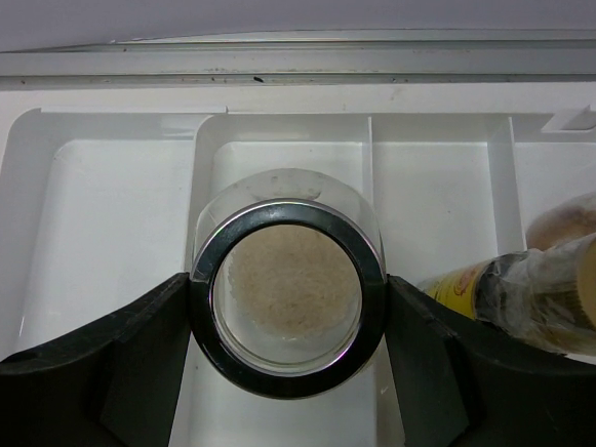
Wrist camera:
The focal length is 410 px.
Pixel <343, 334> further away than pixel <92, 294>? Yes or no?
No.
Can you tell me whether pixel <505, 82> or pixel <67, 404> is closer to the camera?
pixel <67, 404>
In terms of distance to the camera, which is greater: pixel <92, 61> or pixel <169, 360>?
pixel <92, 61>
